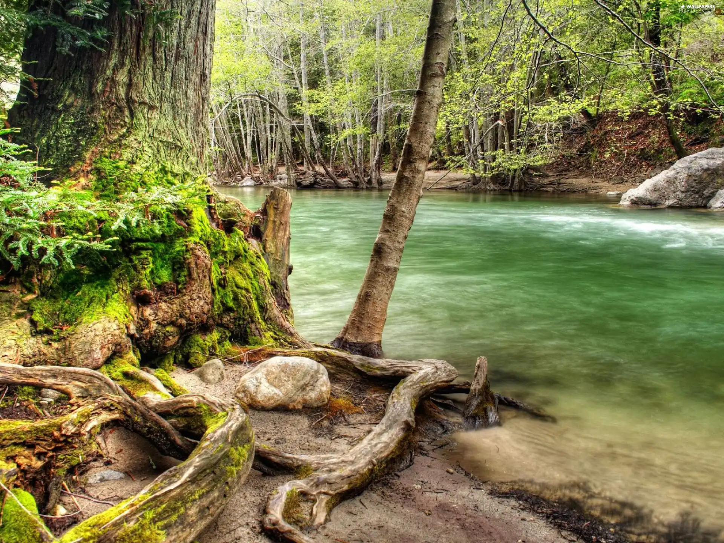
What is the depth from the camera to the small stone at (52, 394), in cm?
251.4
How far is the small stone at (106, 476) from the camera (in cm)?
241.4
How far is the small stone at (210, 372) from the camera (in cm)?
364.8
